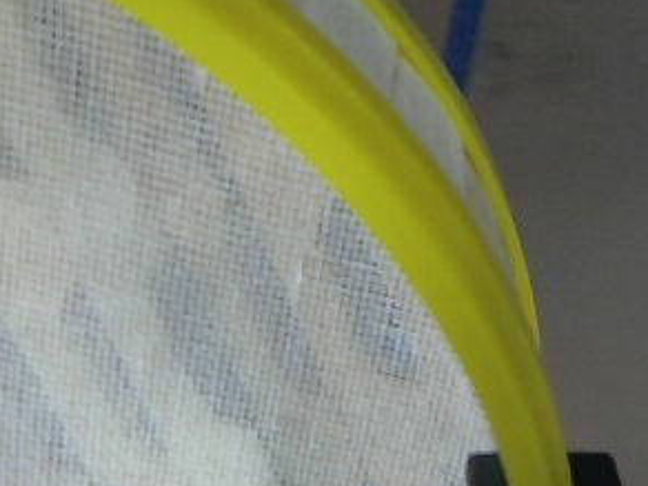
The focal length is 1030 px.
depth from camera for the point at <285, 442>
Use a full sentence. The point at <285, 442> sits 17.3 centimetres from the camera.
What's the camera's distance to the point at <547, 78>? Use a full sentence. From the lens, the point at <547, 78> is about 33.3 centimetres away.
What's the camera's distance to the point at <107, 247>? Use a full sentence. The camera depth at the point at <107, 247> is 16.1 centimetres.
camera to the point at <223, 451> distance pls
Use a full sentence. From the viewpoint of this photo, the point at <223, 451> is 17.5 centimetres away.
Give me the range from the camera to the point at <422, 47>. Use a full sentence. In camera coordinates, the point at <422, 47> has a depth of 15.4 centimetres.
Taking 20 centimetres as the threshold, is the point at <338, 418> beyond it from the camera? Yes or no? no
